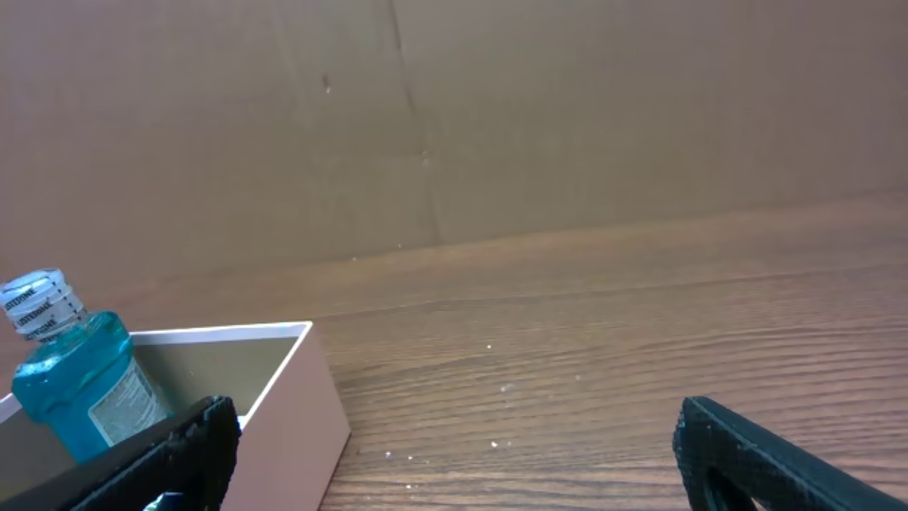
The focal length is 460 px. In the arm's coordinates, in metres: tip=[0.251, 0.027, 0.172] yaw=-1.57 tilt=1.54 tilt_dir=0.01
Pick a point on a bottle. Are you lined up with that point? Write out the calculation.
Bottle: at (82, 391)
Spot straight below the gripper: below the image
Error right in the image ~ -0.233 m
Error up in the image ~ 0.132 m
Image right, in the arm's axes = (cos(yaw), sin(yaw)) = (cos(-1.57), sin(-1.57)) = (0.001, -1.000)
Image up, in the arm's axes = (-sin(yaw), cos(yaw)) = (1.000, 0.001)
Move = error right * image right + error up * image up = -0.233 * (0.001, -1.000) + 0.132 * (1.000, 0.001) = (0.132, 0.233) m
Target = tip + move = (0.251, 0.027) + (0.132, 0.233) = (0.383, 0.260) m
Distance to move = sqrt(0.132**2 + 0.233**2) = 0.268 m
Lined up (within 0.02 m)? 0.268 >= 0.02, so no
